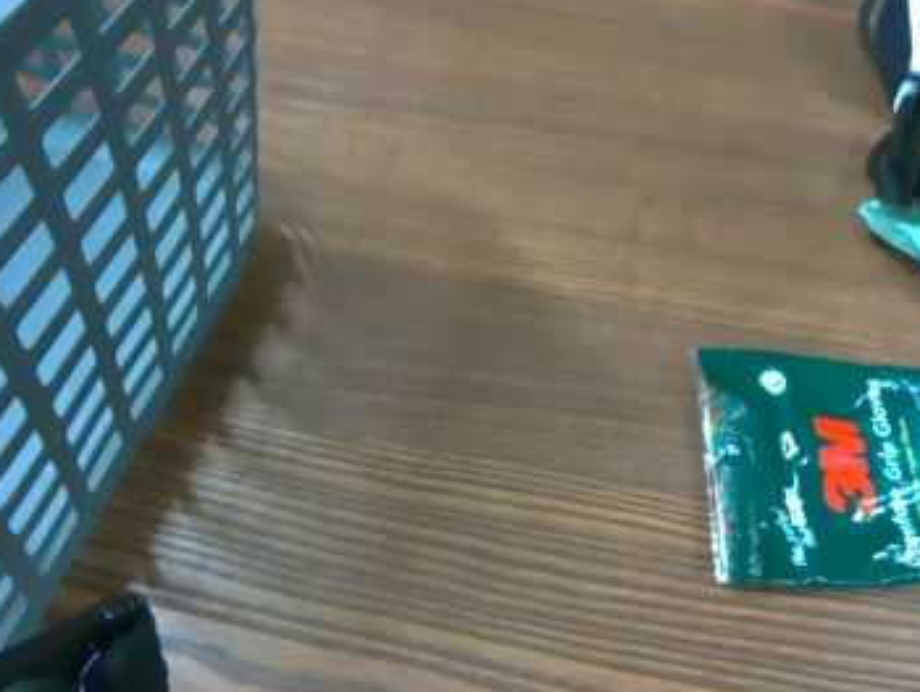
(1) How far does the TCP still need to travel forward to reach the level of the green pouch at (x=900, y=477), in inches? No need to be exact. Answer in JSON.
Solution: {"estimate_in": 12}
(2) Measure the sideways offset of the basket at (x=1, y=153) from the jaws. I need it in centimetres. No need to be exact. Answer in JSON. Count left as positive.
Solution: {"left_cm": 15}
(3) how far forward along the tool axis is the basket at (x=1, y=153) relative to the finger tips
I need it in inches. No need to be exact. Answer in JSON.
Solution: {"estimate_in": 6}
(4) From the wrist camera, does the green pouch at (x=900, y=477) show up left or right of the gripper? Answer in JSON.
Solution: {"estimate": "right"}
